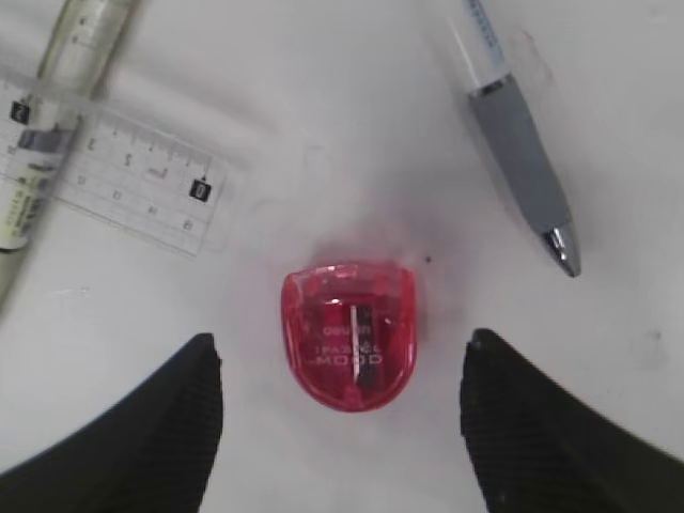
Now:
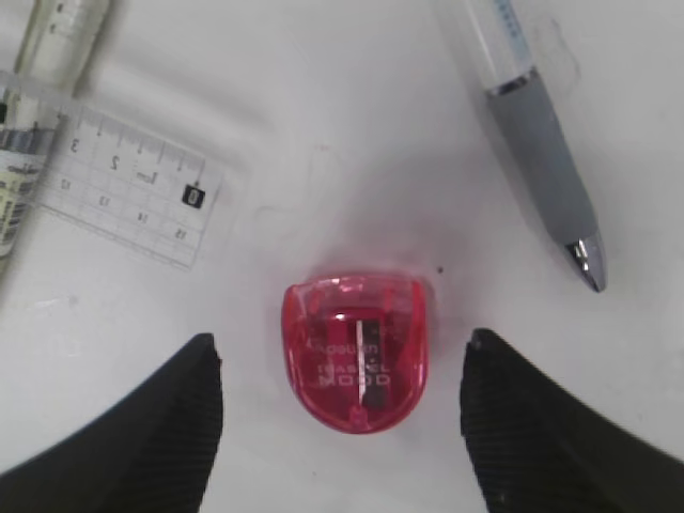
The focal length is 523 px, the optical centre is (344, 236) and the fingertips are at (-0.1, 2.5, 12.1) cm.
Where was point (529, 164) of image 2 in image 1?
[507, 158]
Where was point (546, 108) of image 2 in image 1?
[521, 108]
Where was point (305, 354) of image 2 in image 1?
[303, 336]
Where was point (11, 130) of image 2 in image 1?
[32, 131]
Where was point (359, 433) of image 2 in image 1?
[353, 411]
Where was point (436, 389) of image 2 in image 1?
[426, 371]
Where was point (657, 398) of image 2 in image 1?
[630, 378]
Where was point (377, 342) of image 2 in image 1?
[370, 324]
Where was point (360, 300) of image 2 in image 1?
[354, 286]
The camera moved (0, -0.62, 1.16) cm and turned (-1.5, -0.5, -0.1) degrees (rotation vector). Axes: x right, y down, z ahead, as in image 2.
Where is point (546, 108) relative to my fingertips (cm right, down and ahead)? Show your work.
Same point in image 1: (521, 108)
Lens distortion: small
Corrected for the turn = (521, 108) rotated by (1.5, 0.5, 0.1) degrees = (528, 93)
Disparity in x = 528 - 546 = -18 px
Pixels from centre = 528 - 344 = 184 px
Depth = (focal length · move right - pixels from centre · move ahead) / disparity = (523 · 0 - 184 · 1.16) / (-18) = (0 - 213.44) / (-18) = -213.44 / (-18) = 11.9 cm
Right of the camera = (x - centre x) · depth / focal length = (546 - 344) · 11.9 / 523 = 4.6 cm
Down from the camera = (y - centre y) · depth / focal length = (108 - 236) · 11.9 / 523 = -2.9 cm
From the fingertips = (right, down, depth) - fingertips = (4.6, -2.9, 11.9) - (-0.1, 2.5, 12.1) = (4.7, -5.4, -0.2) cm
Between the fingers? no
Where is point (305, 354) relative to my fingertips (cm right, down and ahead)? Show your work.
Same point in image 1: (303, 336)
Lens distortion: small
Corrected for the turn = (303, 336) rotated by (1.5, 0.5, 0.1) degrees = (308, 322)
Disparity in y = 322 - 354 = -32 px
Pixels from centre = 322 - 236 = 86 px
Depth = (focal length · move down - pixels from centre · move ahead) / disparity = (523 · (-0.62) - 86 · 1.16) / (-32) = (-324.26 - 99.76) / (-32) = -424.02 / (-32) = 13.3 cm
Right of the camera = (x - centre x) · depth / focal length = (305 - 344) · 13.3 / 523 = -1.0 cm
Down from the camera = (y - centre y) · depth / focal length = (354 - 236) · 13.3 / 523 = 3.0 cm
From the fingertips = (right, down, depth) - fingertips = (-1.0, 3.0, 13.3) - (-0.1, 2.5, 12.1) = (-0.9, 0.5, 1.2) cm
Between the fingers? maybe
